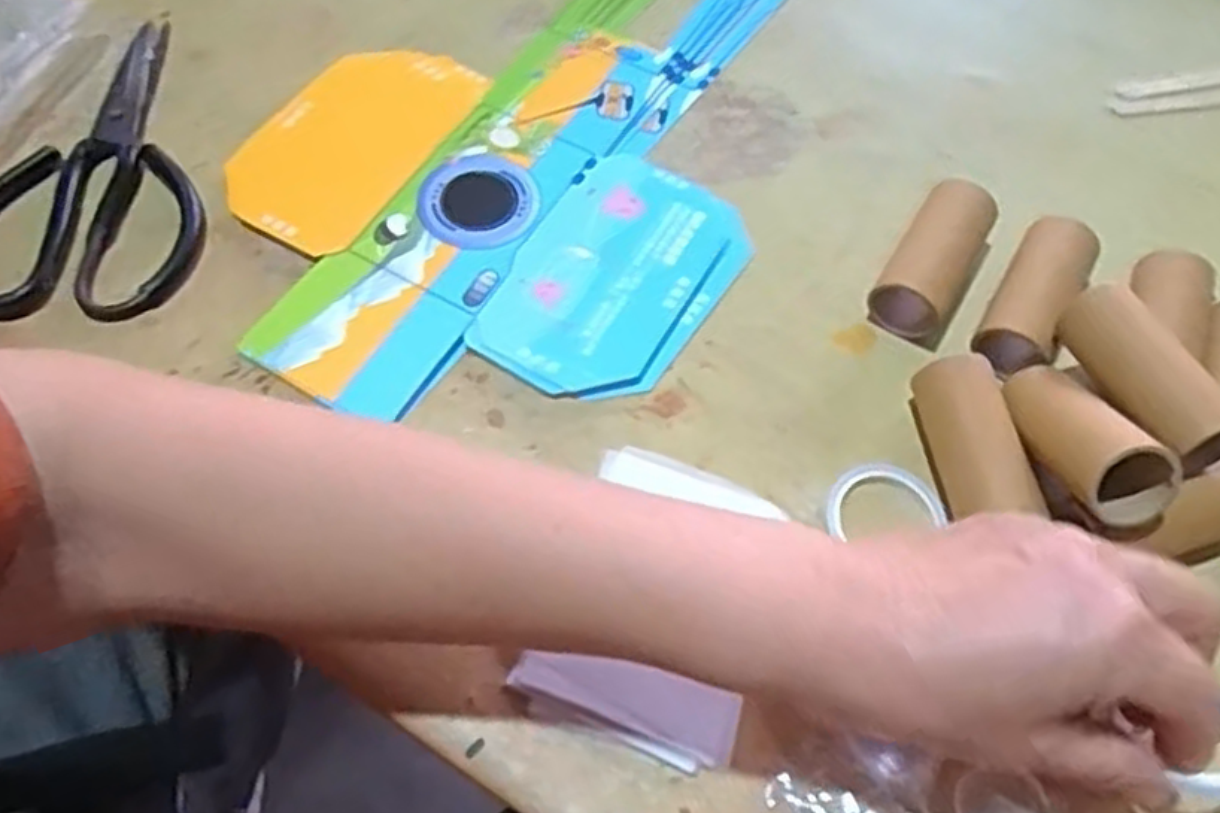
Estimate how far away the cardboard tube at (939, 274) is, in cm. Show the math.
Edge pixels: (975, 184), (894, 336)
Real size ≈ 7.7 cm
Size in pixels = √((975 - 894)² + (336 - 184)²) = 172 px
Focal length ≈ 970 px
Distance from the camera = focal length × real size / size in pixels = 970 × 7.7 / 172 = 43.4 cm
